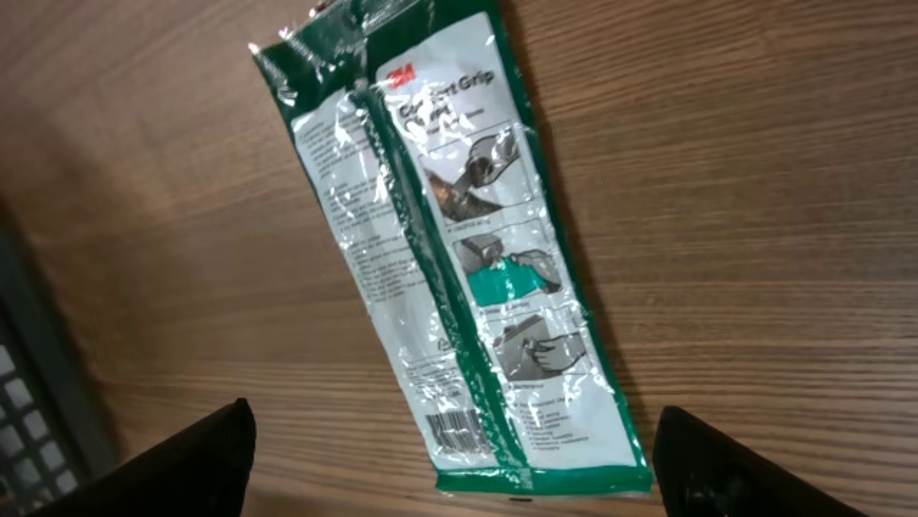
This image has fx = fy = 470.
**How far is the fingertip position from the packet located at (393, 79) (inches)?**
7.2

